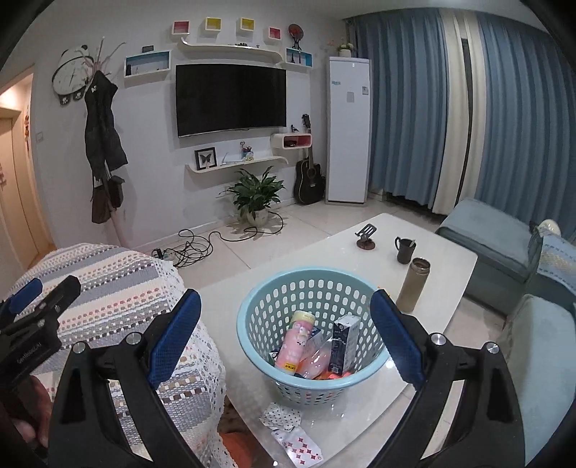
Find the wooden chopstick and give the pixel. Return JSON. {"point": null}
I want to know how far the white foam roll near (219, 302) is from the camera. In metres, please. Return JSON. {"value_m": null}
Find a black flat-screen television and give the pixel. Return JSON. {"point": [230, 101]}
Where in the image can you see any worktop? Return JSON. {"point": [449, 258]}
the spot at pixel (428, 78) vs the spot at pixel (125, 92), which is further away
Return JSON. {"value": "spot at pixel (428, 78)"}
